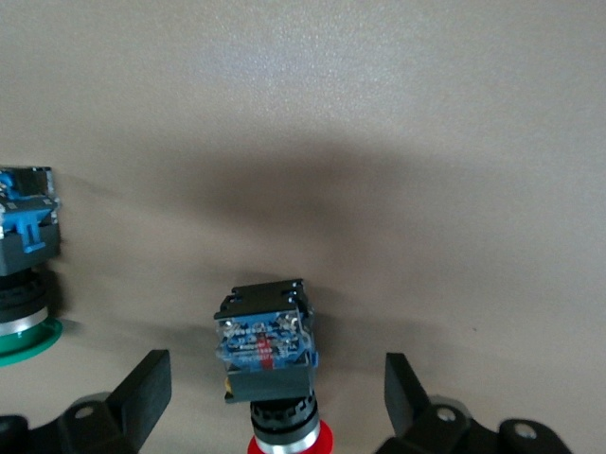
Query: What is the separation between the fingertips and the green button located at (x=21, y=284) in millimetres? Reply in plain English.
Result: Distance is 112 mm.
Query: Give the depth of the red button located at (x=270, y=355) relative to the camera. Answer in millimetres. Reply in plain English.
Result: I'd say 138 mm.
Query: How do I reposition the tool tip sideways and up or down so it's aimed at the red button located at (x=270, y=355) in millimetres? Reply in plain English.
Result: The offset is 3 mm left and 15 mm up.
